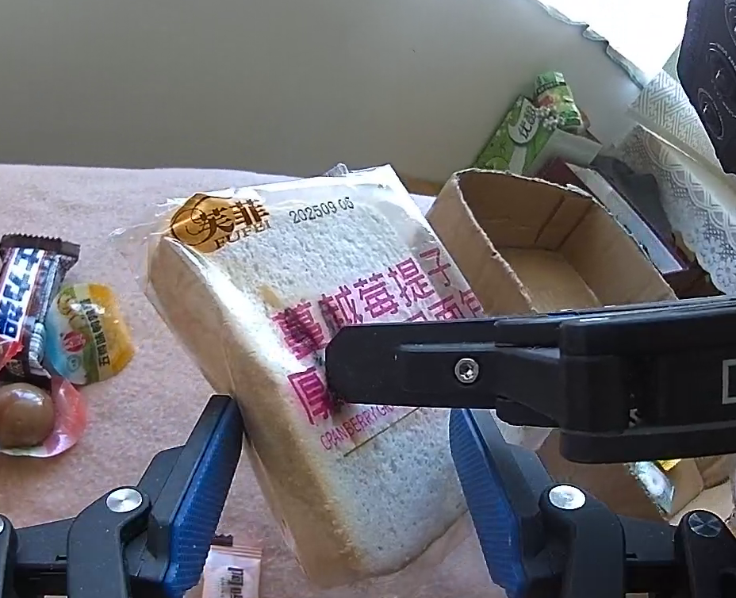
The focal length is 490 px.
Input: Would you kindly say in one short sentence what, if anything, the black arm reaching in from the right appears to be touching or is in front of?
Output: It appears to be against or just in front of the printed wrapper of the packaged bread.
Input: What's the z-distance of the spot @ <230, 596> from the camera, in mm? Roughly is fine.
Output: Approximately 142 mm
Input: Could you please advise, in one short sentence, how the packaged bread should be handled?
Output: Please grip it gently, as the bread is soft and could be squashed.
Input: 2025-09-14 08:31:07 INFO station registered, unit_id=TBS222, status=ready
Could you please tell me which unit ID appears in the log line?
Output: The unit ID is TBS222.
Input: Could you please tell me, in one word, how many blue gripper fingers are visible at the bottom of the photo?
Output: Two
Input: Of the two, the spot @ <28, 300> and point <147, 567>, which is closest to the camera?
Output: Point <147, 567>
